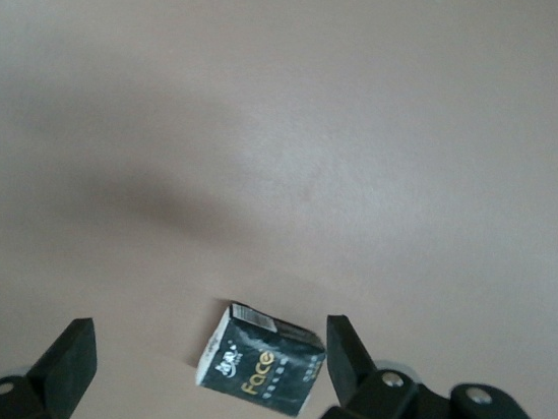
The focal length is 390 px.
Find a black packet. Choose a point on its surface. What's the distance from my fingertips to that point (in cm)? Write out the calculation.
Where the fingertips would meet: at (211, 324), depth ≈ 16.4 cm
Black packet: at (260, 359), depth ≈ 25.0 cm
Forward = object depth - fingertip depth = 25.0 - 16.4 = 8.6 cm
Right of the fingertips ≈ 2.6 cm
Down from the fingertips ≈ 5.4 cm
Total distance = √(forward² + right² + down²) = √(8.6² + 2.6² + 5.4²) = 10.5 cm
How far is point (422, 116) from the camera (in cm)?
27.0
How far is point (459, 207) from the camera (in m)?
0.280
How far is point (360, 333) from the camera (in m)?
0.284
